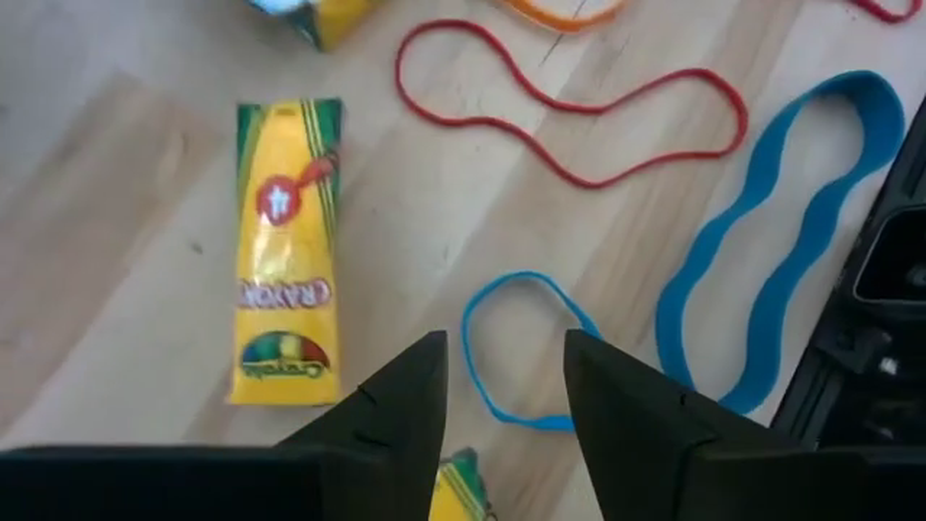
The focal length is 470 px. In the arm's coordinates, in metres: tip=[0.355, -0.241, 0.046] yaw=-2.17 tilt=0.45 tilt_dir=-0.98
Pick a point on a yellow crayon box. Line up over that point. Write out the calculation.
Yellow crayon box: at (287, 355)
Spot straight below the gripper: (468, 329)
Offset right in the picture ≈ -0.057 m
Offset up in the picture ≈ -0.005 m
Picture right, in the arm's axes = (cos(yaw), sin(yaw)) = (cos(-2.17), sin(-2.17)) = (-0.564, -0.826)
Picture up, in the arm's axes = (-sin(yaw), cos(yaw)) = (0.826, -0.564)
Move = offset right · picture right + offset up · picture up = -0.057 · (-0.564, -0.826) + (-0.005) · (0.826, -0.564) = (0.028, 0.050) m
New position = tip + move = (0.355, -0.241) + (0.028, 0.050) = (0.383, -0.191) m
Distance to move = √(0.028² + 0.050²) = 0.057 m
Lined up before moving (within 0.02 m)? 0.057 ≥ 0.02, so no
